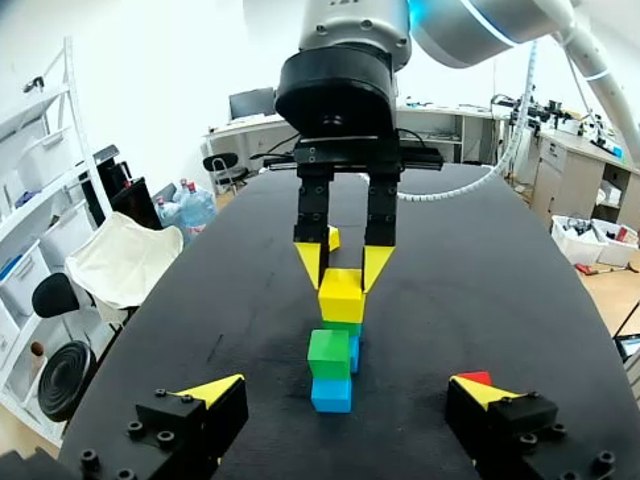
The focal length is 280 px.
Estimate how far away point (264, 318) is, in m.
0.322
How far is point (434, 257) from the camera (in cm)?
38.5
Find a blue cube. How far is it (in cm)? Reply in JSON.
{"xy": [330, 392], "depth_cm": 21.1}
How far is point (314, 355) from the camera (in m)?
0.208
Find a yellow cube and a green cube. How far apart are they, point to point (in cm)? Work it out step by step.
Yellow cube: at (339, 296), depth ≈ 19.8 cm
Green cube: at (327, 358), depth ≈ 20.6 cm
Offset across the image ≈ 4.9 cm
Depth offset = 20.6 − 19.8 = 0.8 cm
Straight-line distance = √(offset across the image² + depth offset²) = √(4.9² + 0.8²) = 5.0 cm
